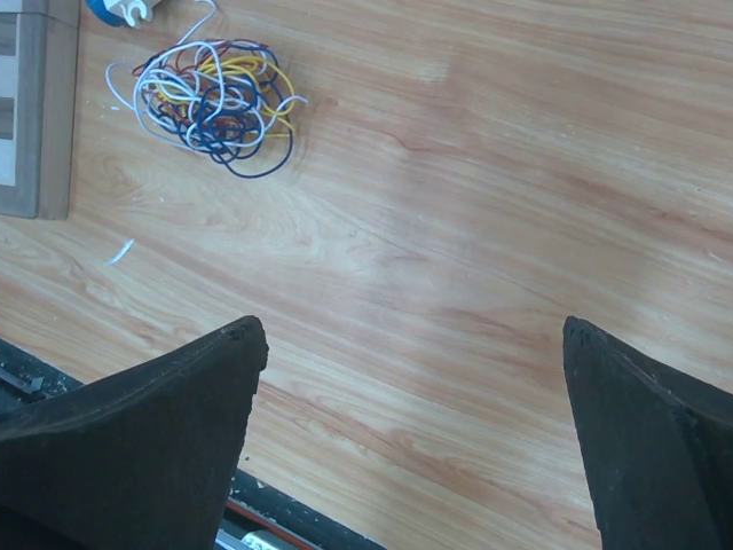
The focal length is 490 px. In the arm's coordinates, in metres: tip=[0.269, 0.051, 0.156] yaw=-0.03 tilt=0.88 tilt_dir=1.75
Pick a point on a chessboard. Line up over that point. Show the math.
Chessboard: pixel (13, 37)
Going straight down, the gripper lands at: (482, 295)
Offset right in the image ≈ -0.331 m
Offset up in the image ≈ 0.182 m
Image right, in the arm's axes = (cos(yaw), sin(yaw)) = (cos(-0.03), sin(-0.03)) = (1.000, -0.030)
Image up, in the arm's axes = (-sin(yaw), cos(yaw)) = (0.030, 1.000)
Move = offset right × image right + offset up × image up = -0.331 × (1.000, -0.030) + 0.182 × (0.030, 1.000) = (-0.326, 0.192) m
New position = tip + move = (0.269, 0.051) + (-0.326, 0.192) = (-0.057, 0.243) m
Length of the move = √((-0.326)² + 0.192²) = 0.378 m
Already lined up (within 0.02 m)? 0.378 ≥ 0.02, so no
